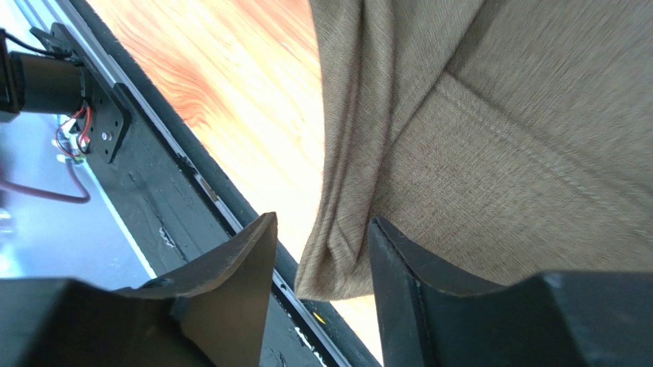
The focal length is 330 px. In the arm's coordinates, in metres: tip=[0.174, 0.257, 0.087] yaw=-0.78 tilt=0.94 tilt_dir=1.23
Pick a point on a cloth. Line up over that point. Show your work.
Cloth: pixel (488, 93)
Spot straight below the gripper: (377, 203)
Error right in the picture ≈ 0.063 m
Error up in the picture ≈ 0.062 m
Picture right, in the arm's axes = (cos(yaw), sin(yaw)) = (cos(-0.78), sin(-0.78)) = (0.711, -0.703)
Picture up, in the arm's axes = (-sin(yaw), cos(yaw)) = (0.703, 0.711)
Move = error right × picture right + error up × picture up = 0.063 × (0.711, -0.703) + 0.062 × (0.703, 0.711) = (0.088, 0.000) m
New position = tip + move = (0.174, 0.257) + (0.088, 0.000) = (0.262, 0.257) m
Length of the move = √(0.088² + 0.000²) = 0.088 m
Already lined up (within 0.02 m)? 0.088 ≥ 0.02, so no
